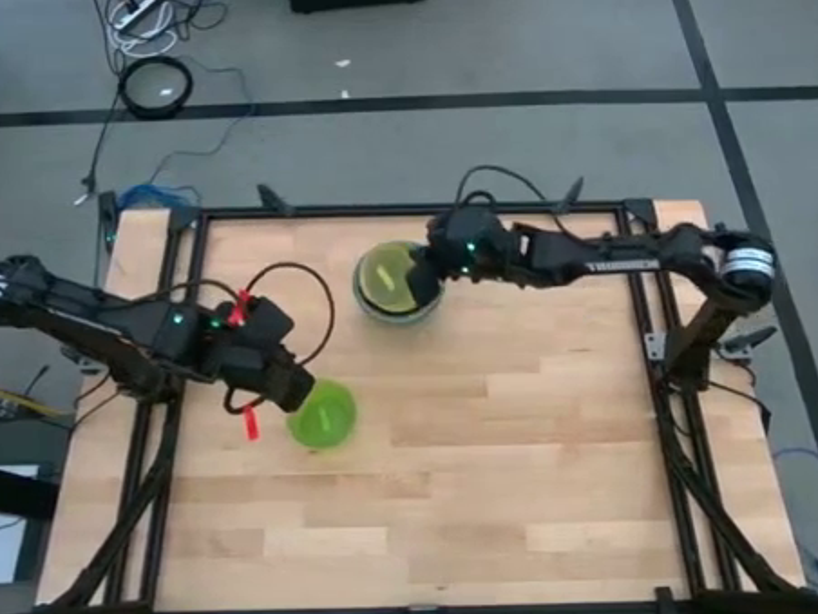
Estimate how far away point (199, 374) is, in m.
0.671
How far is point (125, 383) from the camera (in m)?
0.889
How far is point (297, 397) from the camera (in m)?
0.778
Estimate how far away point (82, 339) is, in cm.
80.6
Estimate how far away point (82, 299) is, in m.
0.653
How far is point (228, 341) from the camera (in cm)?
68.7
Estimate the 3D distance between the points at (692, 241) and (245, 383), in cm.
55.7
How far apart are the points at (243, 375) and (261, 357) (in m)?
0.034
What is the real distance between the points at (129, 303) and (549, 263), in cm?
52.5
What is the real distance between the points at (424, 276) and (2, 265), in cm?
54.7
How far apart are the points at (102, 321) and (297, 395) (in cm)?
25.7
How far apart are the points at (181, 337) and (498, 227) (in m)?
0.421
